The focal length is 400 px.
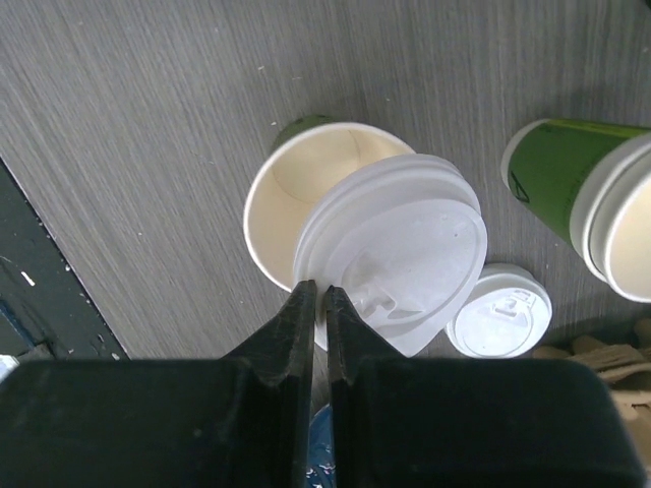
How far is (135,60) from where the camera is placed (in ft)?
0.773

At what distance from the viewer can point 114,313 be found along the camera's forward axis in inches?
12.31

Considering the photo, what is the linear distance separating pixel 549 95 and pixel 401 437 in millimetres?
317

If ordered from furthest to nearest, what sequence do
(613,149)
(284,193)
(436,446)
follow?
(284,193), (613,149), (436,446)

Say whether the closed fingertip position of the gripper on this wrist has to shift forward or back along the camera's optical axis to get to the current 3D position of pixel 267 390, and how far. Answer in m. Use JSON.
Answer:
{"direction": "back", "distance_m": 0.106}

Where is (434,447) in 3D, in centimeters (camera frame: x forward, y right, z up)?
(3.0, 0.8, -1.5)

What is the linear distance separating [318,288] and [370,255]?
22 millimetres

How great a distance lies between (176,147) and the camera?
262 mm

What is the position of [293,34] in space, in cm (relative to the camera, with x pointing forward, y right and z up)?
(24.1, -2.0, 12.8)

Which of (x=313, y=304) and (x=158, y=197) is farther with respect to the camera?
(x=158, y=197)

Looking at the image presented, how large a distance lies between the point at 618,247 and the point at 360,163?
161 mm

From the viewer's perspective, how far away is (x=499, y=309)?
0.329 metres

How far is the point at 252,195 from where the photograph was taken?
0.168 metres

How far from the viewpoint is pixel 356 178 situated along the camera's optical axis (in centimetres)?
13.8

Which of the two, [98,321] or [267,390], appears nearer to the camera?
[267,390]

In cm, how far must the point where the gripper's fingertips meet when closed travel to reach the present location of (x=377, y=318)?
3.0

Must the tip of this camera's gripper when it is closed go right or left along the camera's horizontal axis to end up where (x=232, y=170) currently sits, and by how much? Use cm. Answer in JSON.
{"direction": "left", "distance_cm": 6.2}

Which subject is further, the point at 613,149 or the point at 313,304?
the point at 613,149

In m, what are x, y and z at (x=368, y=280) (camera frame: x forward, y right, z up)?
(0.150, 0.016, -0.014)

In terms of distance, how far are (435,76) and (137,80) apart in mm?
190

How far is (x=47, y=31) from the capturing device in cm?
22.3

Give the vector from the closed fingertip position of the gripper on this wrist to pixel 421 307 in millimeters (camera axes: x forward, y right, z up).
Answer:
(19, 43, -9)

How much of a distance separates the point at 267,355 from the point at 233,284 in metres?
0.246

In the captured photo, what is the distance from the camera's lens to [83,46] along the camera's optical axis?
22.9cm

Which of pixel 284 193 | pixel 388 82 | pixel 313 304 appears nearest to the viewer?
pixel 313 304

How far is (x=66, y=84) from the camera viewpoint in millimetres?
236

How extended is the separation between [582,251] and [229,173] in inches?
8.65
